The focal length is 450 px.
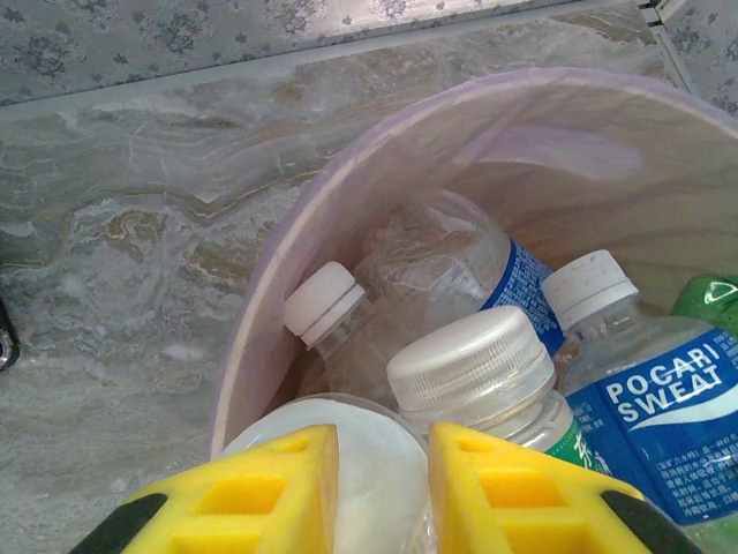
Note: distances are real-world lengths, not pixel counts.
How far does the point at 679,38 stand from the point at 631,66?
165 mm

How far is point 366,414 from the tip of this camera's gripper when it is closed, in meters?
0.007

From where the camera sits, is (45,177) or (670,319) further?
(45,177)

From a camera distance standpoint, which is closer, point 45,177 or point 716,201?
point 716,201

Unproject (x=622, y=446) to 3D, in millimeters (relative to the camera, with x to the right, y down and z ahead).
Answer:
(78, 53, 141)

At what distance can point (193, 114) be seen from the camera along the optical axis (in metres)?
0.45

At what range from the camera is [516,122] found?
17.9 cm

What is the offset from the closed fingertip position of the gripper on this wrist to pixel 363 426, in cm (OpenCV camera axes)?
(-0.4, -0.4, 0.1)

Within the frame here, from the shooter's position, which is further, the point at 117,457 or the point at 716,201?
the point at 117,457

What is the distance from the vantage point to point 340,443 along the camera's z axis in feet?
0.29

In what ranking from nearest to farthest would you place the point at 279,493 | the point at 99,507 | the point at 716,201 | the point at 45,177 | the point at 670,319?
the point at 279,493 < the point at 670,319 < the point at 716,201 < the point at 99,507 < the point at 45,177

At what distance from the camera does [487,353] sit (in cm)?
10.5

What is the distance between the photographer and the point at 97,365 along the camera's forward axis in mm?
378

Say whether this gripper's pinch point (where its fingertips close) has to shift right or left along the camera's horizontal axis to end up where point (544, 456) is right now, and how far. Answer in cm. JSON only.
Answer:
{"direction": "right", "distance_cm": 2.6}

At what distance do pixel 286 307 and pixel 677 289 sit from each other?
0.678 ft

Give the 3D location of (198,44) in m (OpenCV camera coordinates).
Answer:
(-0.174, -0.231, 0.445)

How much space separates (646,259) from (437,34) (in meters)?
0.40

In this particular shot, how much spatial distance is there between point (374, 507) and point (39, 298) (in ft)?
1.35

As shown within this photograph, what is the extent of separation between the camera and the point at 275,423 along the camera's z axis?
94 millimetres

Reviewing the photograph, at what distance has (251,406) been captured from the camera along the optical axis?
0.14 m

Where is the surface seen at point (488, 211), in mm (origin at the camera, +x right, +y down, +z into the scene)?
(64, -37, 257)

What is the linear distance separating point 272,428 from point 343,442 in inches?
0.60

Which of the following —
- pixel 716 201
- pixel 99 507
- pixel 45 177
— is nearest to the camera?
pixel 716 201

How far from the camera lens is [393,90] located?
0.50m

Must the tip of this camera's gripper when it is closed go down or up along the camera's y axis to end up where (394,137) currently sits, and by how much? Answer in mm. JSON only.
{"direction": "up", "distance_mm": 79}

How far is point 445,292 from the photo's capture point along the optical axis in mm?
181

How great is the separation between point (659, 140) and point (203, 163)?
1.254 feet
